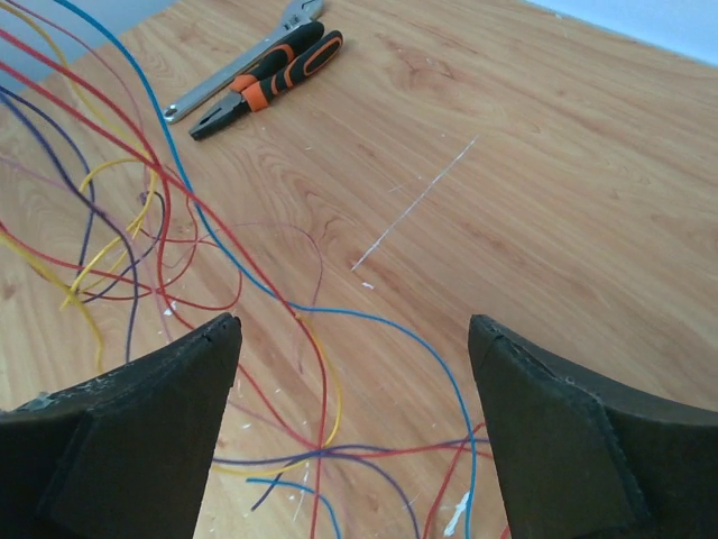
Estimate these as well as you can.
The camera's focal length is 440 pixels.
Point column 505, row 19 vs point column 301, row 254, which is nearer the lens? Point column 301, row 254 is closest.
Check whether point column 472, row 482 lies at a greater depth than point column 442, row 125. no
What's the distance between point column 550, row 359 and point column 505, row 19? Roughly 18.8 inches in a straight line.
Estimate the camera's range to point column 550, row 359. Maybe 4.0 inches.
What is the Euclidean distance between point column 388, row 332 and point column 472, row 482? 4.1 inches or so.
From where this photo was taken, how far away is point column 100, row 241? Point column 100, row 241 sits about 16.0 inches away.
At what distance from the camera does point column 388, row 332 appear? Roughly 11.9 inches.
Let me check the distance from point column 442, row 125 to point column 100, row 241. Just about 13.2 inches.
